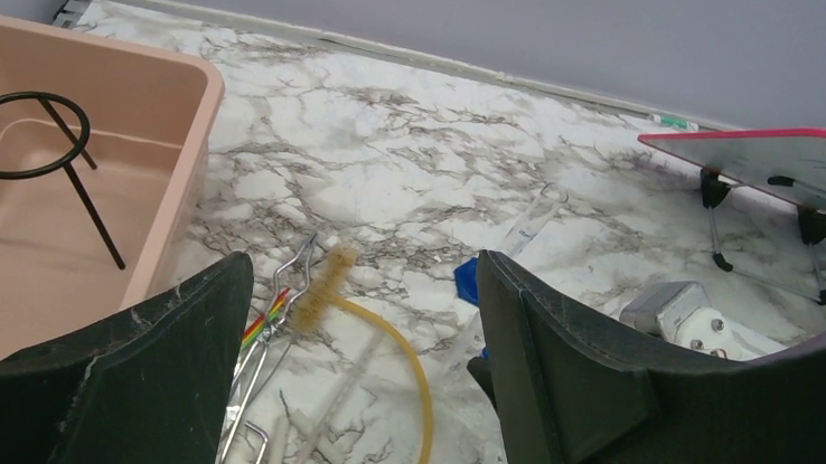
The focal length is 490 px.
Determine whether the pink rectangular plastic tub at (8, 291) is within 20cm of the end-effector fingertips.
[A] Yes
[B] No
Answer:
[B]
